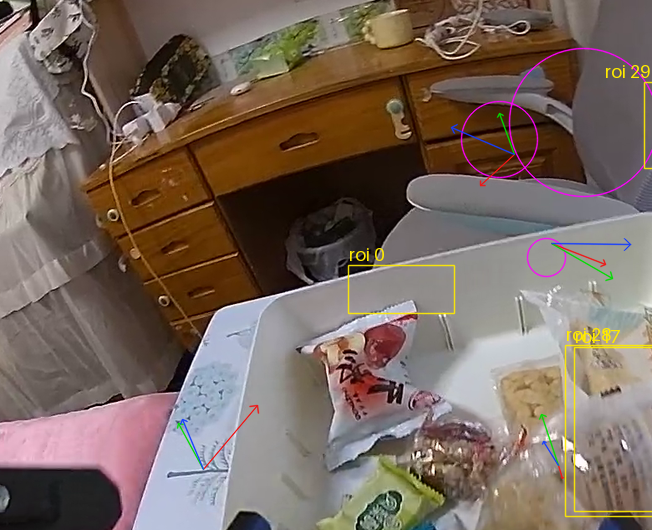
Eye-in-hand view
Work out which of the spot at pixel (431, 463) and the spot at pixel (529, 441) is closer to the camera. The spot at pixel (529, 441).
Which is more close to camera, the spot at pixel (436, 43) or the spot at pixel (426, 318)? The spot at pixel (426, 318).
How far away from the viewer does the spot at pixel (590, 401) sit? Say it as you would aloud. Eight inches.
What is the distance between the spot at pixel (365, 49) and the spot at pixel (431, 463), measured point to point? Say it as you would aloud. Forty-seven inches.
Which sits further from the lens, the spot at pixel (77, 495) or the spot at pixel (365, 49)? The spot at pixel (365, 49).
